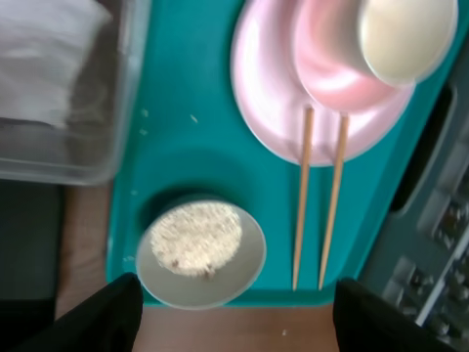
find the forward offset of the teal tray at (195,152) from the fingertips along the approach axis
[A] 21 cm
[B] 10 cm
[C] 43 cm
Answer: A
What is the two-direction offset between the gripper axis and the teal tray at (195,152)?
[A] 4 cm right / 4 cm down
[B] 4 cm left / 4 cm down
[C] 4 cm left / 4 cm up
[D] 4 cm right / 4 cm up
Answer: B
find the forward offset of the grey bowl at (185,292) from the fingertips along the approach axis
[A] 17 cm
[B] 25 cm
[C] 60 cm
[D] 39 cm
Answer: A
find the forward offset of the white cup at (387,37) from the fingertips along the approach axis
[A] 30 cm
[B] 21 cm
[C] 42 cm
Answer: B
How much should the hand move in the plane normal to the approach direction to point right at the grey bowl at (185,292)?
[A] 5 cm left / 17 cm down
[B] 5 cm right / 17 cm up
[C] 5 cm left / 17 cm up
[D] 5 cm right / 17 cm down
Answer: A
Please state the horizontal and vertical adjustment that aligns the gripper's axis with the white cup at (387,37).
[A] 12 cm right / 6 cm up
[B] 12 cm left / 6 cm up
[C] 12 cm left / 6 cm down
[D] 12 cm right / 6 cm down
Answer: A
